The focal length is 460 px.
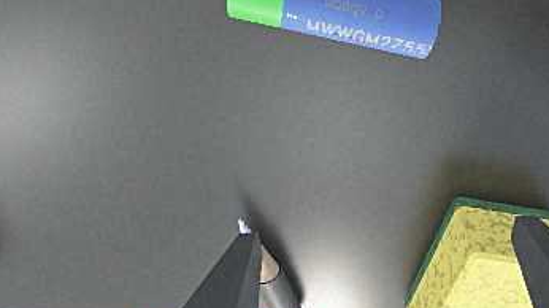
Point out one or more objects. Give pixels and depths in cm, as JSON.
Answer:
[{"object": "sponge", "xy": [473, 289], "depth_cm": 19.5}, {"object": "battery", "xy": [332, 5], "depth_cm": 15.2}, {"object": "marker", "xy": [278, 294], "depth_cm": 24.6}]

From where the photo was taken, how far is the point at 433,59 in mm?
178

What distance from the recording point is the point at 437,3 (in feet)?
0.501

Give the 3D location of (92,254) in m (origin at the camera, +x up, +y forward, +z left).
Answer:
(-0.054, 0.263, 0.094)

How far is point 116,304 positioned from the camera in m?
0.287

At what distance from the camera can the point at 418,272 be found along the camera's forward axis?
0.249 m

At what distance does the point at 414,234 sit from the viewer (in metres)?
0.233

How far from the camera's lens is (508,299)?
197 mm

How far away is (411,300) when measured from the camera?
25.1 cm

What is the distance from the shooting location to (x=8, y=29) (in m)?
0.194
